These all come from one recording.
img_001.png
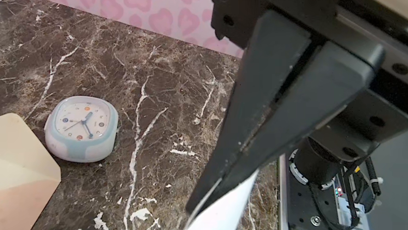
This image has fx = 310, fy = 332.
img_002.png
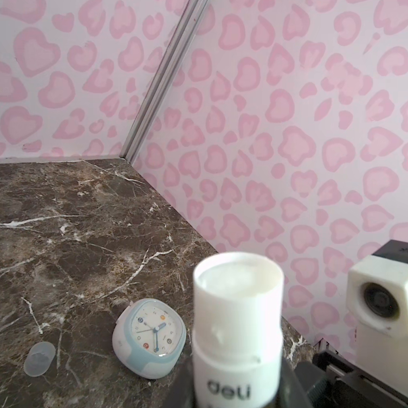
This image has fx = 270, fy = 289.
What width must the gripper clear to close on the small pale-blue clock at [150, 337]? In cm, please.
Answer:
About 9.7 centimetres.
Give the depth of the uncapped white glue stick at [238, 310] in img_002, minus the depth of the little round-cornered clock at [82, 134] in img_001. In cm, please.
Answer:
-36.6 centimetres.
